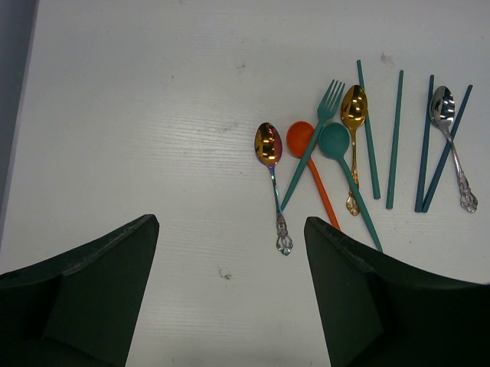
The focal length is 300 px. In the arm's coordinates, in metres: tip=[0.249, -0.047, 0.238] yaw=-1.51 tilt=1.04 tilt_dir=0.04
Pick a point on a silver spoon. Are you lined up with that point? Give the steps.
Silver spoon: at (442, 101)
Going straight down, the gripper lands at: (232, 230)
Gap right in the picture ≈ 0.263 m
Gap up in the picture ≈ 0.162 m
Picture right, in the arm's axes = (cos(yaw), sin(yaw)) = (cos(-1.51), sin(-1.51)) = (0.061, -0.998)
Picture up, in the arm's axes = (-sin(yaw), cos(yaw)) = (0.998, 0.061)
Move = gap right · picture right + gap up · picture up = 0.263 · (0.061, -0.998) + 0.162 · (0.998, 0.061) = (0.178, -0.253) m
Goal = tip + move = (0.249, -0.047) + (0.178, -0.253) = (0.427, -0.300) m
Distance to move = √(0.178² + (-0.253)²) = 0.309 m
Lined up (within 0.02 m)? 0.309 ≥ 0.02, so no
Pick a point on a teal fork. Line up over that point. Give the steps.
Teal fork: at (329, 105)
Going straight down, the gripper lands at: (232, 230)
Gap right in the picture ≈ 0.124 m
Gap up in the picture ≈ 0.162 m
Picture right, in the arm's axes = (cos(yaw), sin(yaw)) = (cos(-1.51), sin(-1.51)) = (0.061, -0.998)
Picture up, in the arm's axes = (-sin(yaw), cos(yaw)) = (0.998, 0.061)
Move = gap right · picture right + gap up · picture up = 0.124 · (0.061, -0.998) + 0.162 · (0.998, 0.061) = (0.169, -0.114) m
Goal = tip + move = (0.249, -0.047) + (0.169, -0.114) = (0.418, -0.161) m
Distance to move = √(0.169² + (-0.114)²) = 0.204 m
Already lined up (within 0.02 m)? 0.204 ≥ 0.02, so no
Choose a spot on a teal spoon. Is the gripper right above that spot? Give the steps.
Teal spoon: at (334, 141)
Going straight down, the gripper lands at: (232, 230)
Gap right in the picture ≈ 0.126 m
Gap up in the picture ≈ 0.112 m
Picture right, in the arm's axes = (cos(yaw), sin(yaw)) = (cos(-1.51), sin(-1.51)) = (0.061, -0.998)
Picture up, in the arm's axes = (-sin(yaw), cos(yaw)) = (0.998, 0.061)
Move = gap right · picture right + gap up · picture up = 0.126 · (0.061, -0.998) + 0.112 · (0.998, 0.061) = (0.119, -0.119) m
Goal = tip + move = (0.249, -0.047) + (0.119, -0.119) = (0.368, -0.166) m
Distance to move = √(0.119² + (-0.119)²) = 0.168 m
Lined up (within 0.02 m)? 0.168 ≥ 0.02, so no
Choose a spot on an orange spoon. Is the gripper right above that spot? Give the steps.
Orange spoon: at (300, 133)
Going straight down, the gripper lands at: (232, 230)
Gap right in the picture ≈ 0.083 m
Gap up in the picture ≈ 0.119 m
Picture right, in the arm's axes = (cos(yaw), sin(yaw)) = (cos(-1.51), sin(-1.51)) = (0.061, -0.998)
Picture up, in the arm's axes = (-sin(yaw), cos(yaw)) = (0.998, 0.061)
Move = gap right · picture right + gap up · picture up = 0.083 · (0.061, -0.998) + 0.119 · (0.998, 0.061) = (0.124, -0.076) m
Goal = tip + move = (0.249, -0.047) + (0.124, -0.076) = (0.373, -0.123) m
Distance to move = √(0.124² + (-0.076)²) = 0.145 m
Lined up (within 0.02 m)? 0.145 ≥ 0.02, so no
